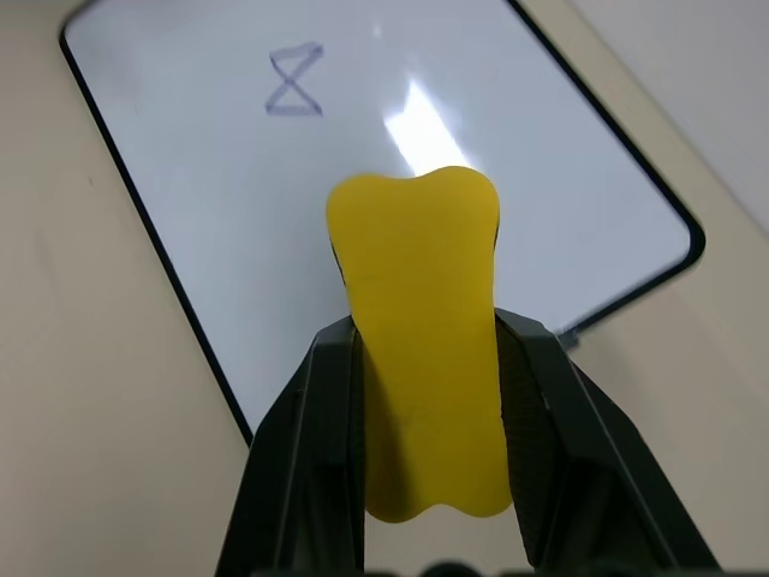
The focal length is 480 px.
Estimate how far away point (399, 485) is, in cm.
8.8
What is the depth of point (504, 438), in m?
0.087
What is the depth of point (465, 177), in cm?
9.6
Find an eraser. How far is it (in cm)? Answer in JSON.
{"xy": [422, 350], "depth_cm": 8.9}
